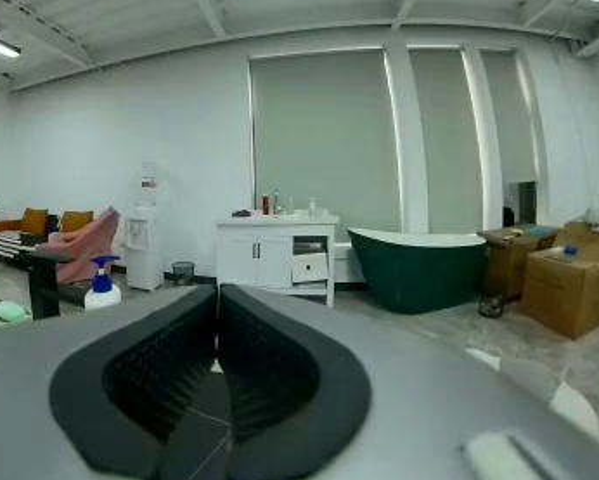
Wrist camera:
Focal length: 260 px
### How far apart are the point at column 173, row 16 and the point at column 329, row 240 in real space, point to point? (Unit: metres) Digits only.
2.604

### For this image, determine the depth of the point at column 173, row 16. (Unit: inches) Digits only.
68.3

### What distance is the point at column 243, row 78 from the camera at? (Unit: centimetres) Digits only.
238.0

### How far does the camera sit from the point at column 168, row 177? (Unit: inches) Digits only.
99.4

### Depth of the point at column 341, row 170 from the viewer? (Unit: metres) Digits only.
2.663

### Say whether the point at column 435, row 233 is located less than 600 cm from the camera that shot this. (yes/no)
Yes.

